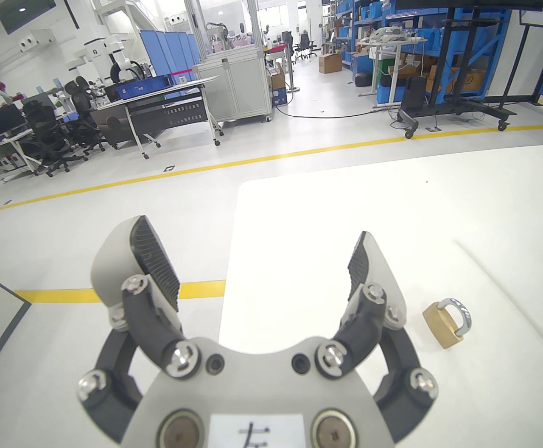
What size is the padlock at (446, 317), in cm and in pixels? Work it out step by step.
Physical span ≈ 4.4 cm
Opposite edges: (437, 302), (461, 340)
Apparent span = √((461 - 437)² + (340 - 302)²) = 45 px
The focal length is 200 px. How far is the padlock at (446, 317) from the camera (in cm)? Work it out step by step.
Distance = focal length × physical span / apparent span = 200 × 4.4 / 45 = 19.6 cm
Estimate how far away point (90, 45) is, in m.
2.52
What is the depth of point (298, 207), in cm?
43.1
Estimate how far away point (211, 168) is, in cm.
223.5
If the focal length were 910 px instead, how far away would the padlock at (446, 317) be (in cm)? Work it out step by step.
Distance = focal length × physical span / apparent span = 910 × 4.4 / 45 = 89.0 cm
